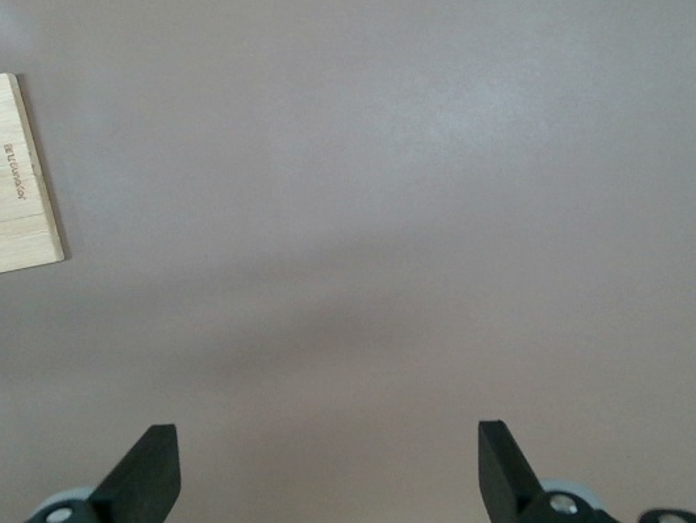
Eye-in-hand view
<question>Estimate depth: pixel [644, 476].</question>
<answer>~64.8 centimeters.</answer>
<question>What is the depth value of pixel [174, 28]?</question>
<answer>~60.4 centimeters.</answer>
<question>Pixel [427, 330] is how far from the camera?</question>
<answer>~64.0 centimeters.</answer>
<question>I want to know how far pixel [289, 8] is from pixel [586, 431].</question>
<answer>~63.9 centimeters.</answer>
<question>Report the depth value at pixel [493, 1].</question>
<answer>~56.5 centimeters.</answer>
